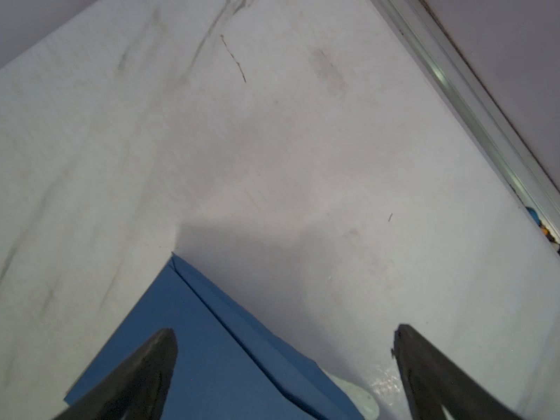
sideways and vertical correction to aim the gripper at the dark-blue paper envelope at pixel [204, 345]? left 5.2 centimetres, down 5.9 centimetres
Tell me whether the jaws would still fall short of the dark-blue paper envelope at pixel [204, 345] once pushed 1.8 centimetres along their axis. yes
